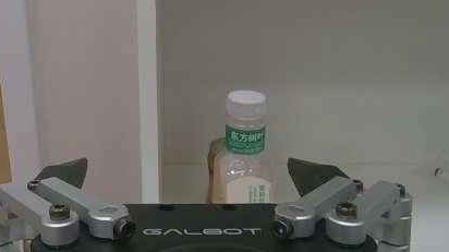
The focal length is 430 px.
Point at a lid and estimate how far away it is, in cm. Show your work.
Position in the image: (245, 105)
Edge pixels: (227, 105), (265, 105)
Apparent span = 265 - 227 = 38 px
Physical span: about 3.8 cm
Distance from the camera = focal length * physical span / apparent span = 430 * 3.8 / 38 = 43.0 cm
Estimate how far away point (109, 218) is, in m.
0.130
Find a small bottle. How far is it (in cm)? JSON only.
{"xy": [243, 177], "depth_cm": 43.3}
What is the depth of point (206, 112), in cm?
70.0
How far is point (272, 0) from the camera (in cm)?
64.7
